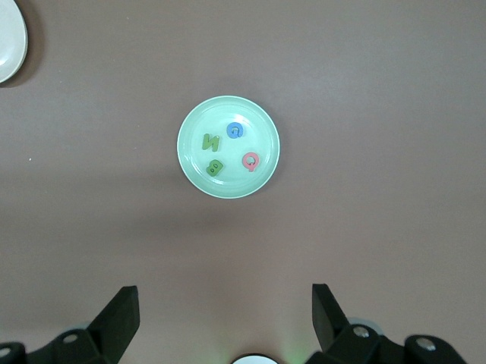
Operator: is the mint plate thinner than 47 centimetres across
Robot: Yes.
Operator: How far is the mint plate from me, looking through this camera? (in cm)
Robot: 57.9 centimetres.
